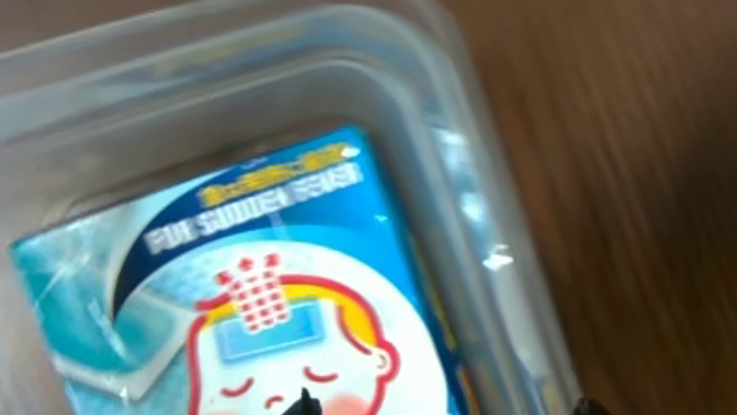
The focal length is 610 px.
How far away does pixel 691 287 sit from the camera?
223mm

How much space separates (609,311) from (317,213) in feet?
0.394

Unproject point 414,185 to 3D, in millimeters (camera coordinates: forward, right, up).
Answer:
(213, 17, 8)

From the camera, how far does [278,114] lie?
0.211m

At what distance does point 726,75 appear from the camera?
8.75 inches

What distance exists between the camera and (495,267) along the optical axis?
21.6 centimetres

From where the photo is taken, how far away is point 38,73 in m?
0.205

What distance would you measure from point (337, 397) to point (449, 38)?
0.127m

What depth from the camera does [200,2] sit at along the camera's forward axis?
209 mm

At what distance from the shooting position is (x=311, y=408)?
89 millimetres

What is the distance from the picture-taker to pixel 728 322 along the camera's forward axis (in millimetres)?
224

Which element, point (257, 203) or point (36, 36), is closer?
point (257, 203)

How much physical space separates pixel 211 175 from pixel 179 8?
0.214 feet

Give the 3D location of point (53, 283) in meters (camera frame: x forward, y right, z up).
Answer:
(0.177, -0.086, -0.021)

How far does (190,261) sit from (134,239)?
16 millimetres

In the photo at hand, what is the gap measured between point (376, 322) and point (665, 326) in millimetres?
121

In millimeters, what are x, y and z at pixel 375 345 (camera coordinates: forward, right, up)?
(181, 2, -41)

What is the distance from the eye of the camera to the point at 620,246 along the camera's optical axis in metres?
0.220

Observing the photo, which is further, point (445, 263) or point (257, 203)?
point (445, 263)

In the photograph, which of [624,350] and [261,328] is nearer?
[261,328]

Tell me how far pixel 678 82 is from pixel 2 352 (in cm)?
25.4
